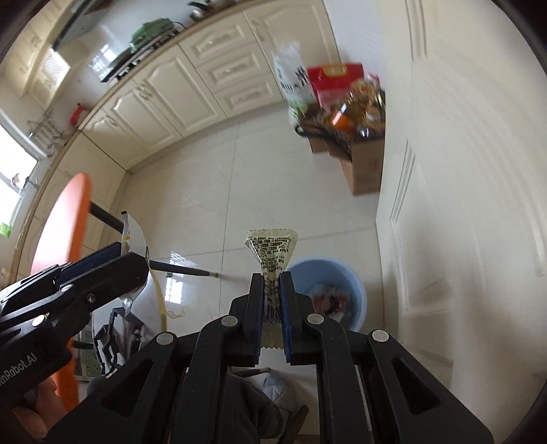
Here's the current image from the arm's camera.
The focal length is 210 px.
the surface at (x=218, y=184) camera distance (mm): 1139
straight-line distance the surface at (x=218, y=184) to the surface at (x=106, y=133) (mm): 1173
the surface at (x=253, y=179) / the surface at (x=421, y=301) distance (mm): 931
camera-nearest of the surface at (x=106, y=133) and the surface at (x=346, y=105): surface at (x=346, y=105)
